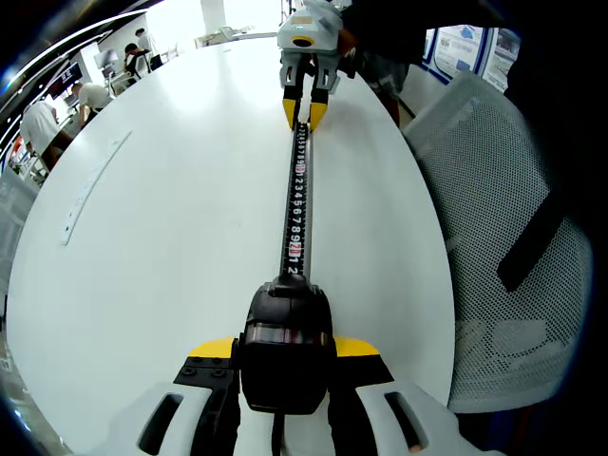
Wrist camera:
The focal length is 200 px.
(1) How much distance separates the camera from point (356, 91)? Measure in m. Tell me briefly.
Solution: Point (356, 91) sits 0.366 m from the camera.
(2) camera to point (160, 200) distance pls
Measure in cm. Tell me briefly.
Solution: The camera sees point (160, 200) at a depth of 21.5 cm.
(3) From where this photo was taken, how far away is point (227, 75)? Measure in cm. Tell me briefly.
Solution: From the lens, point (227, 75) is about 42.7 cm away.
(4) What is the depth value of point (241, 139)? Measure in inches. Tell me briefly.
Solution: Point (241, 139) lies at roughly 10.4 in from the camera.
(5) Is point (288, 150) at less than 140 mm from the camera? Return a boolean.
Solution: False
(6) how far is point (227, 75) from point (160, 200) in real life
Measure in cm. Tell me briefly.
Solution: Point (160, 200) and point (227, 75) sit about 49.2 cm from each other.
